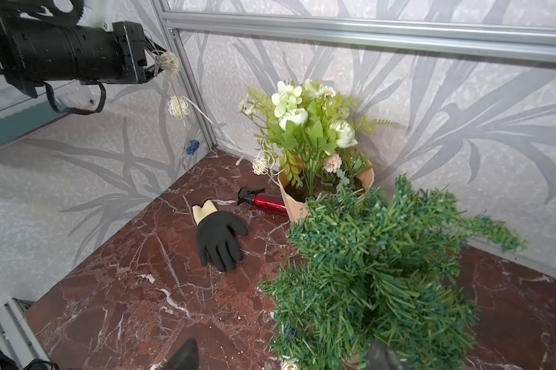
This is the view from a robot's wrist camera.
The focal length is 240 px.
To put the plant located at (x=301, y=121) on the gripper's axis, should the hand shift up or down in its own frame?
Up
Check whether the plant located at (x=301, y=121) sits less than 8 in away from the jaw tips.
Nope
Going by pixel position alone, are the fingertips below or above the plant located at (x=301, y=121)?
Below
